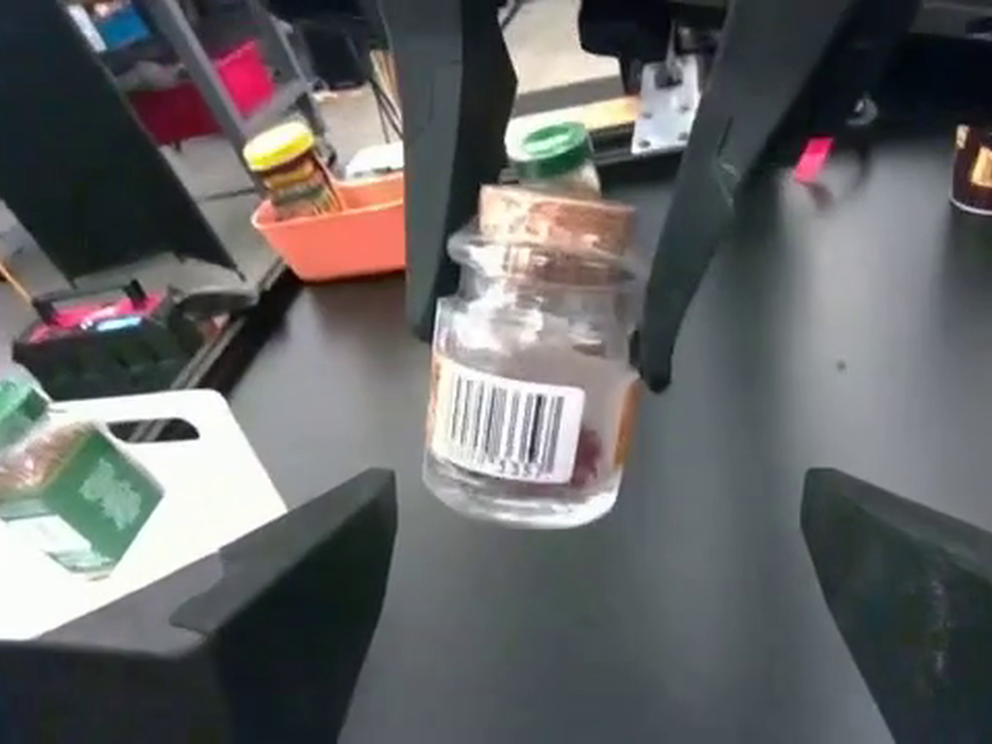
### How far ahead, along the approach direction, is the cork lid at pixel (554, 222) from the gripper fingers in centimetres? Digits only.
1.9

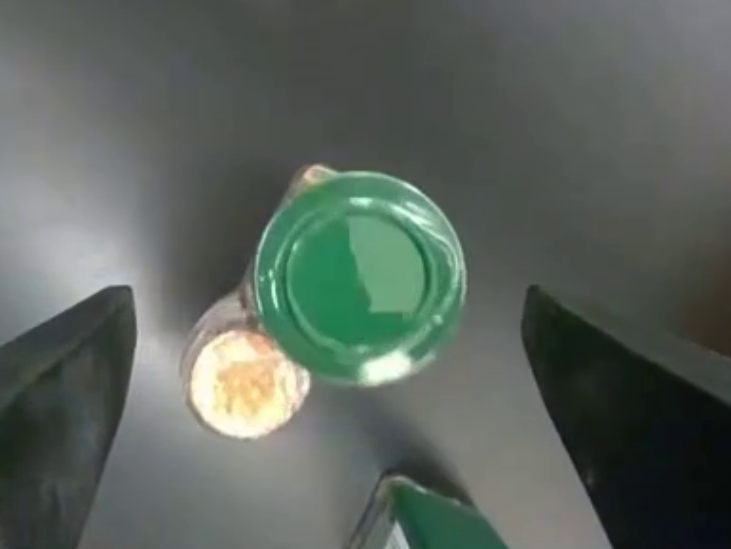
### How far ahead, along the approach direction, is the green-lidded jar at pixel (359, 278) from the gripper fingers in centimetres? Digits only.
1.8

